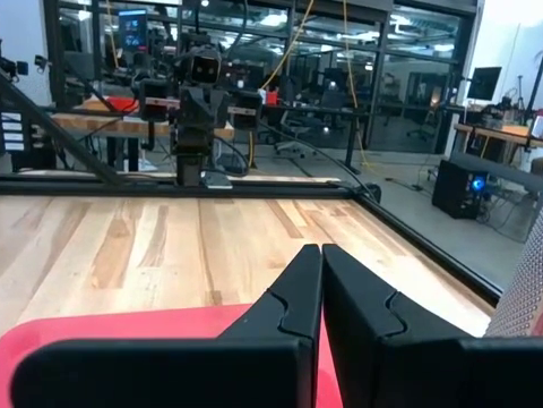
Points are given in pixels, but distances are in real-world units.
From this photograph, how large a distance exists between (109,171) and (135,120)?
3.579 feet

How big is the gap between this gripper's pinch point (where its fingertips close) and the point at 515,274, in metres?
0.238

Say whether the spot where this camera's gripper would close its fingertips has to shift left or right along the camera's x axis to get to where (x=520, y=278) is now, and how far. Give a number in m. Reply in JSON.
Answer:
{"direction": "right", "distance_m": 0.168}

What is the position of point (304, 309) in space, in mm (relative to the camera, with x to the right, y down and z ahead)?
(6, 19, 67)

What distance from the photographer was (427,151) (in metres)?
5.298

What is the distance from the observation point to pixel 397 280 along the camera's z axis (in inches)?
19.81

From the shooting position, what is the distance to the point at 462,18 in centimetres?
475.2

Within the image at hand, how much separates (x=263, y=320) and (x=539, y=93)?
16.418 ft

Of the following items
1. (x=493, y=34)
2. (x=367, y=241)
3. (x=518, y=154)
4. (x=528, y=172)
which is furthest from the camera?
(x=493, y=34)

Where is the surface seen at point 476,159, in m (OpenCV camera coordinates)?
(2.053, -0.447, 3.540)

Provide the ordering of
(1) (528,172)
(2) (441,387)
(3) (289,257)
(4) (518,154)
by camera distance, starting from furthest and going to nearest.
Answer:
1. (4) (518,154)
2. (1) (528,172)
3. (3) (289,257)
4. (2) (441,387)

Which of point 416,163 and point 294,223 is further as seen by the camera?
point 416,163

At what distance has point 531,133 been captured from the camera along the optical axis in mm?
2975

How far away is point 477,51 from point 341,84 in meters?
1.829

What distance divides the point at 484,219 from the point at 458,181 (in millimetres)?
431

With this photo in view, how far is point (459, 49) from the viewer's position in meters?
4.804

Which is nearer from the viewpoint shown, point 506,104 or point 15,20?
point 15,20

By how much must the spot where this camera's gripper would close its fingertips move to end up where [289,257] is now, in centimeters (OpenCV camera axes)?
(1.0, 6.1, 43.6)

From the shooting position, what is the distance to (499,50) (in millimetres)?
4320

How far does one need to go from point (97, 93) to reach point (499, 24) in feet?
15.512

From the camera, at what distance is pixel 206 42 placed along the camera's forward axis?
60.0cm

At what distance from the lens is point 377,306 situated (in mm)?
67

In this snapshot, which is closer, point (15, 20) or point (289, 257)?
point (289, 257)

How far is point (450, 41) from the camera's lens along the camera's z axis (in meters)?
4.826

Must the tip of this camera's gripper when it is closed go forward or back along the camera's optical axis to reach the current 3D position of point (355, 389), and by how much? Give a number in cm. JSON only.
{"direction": "back", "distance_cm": 3.7}

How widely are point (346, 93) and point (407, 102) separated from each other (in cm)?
98.0

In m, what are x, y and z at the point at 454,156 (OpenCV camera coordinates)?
(1.901, -0.489, 3.702)
